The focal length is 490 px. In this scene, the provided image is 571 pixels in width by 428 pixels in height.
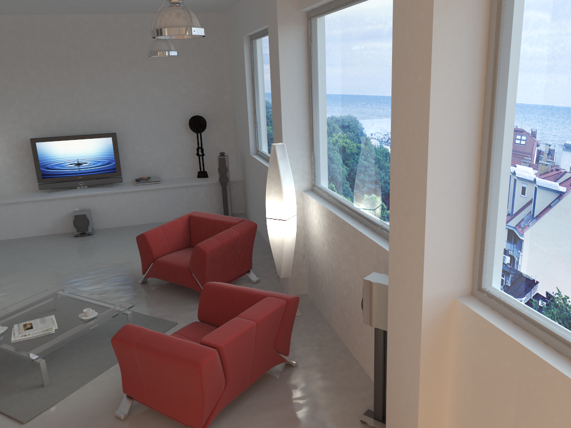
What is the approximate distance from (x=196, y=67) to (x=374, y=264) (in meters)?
6.32

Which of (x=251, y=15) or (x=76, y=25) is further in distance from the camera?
(x=76, y=25)

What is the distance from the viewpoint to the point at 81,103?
845 cm

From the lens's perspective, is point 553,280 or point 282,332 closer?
point 553,280

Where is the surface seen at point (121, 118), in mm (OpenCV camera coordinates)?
(-2874, -1669, 8683)

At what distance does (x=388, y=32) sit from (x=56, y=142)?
21.9 ft

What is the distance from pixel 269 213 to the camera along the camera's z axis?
16.0 ft

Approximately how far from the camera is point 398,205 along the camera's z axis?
2814 mm

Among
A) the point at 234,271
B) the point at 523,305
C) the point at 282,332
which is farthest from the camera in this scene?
the point at 234,271

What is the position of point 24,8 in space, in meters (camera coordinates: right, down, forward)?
(-3.79, -2.99, 7.18)

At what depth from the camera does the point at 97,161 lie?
336 inches

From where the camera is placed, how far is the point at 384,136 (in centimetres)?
361

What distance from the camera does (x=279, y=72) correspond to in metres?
4.94

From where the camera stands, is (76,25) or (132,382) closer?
(132,382)

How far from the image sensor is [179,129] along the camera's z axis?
9.00 m

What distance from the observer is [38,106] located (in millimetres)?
8285

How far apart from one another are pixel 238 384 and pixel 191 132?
6274 mm

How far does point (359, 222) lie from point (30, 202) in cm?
619

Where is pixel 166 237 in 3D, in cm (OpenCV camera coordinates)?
(-145, 28, 601)

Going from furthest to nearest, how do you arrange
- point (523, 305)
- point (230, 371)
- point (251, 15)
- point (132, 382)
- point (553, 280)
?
point (251, 15)
point (132, 382)
point (230, 371)
point (523, 305)
point (553, 280)

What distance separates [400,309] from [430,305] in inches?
10.8

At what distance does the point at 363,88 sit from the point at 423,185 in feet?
5.19

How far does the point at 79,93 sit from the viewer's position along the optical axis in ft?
27.6
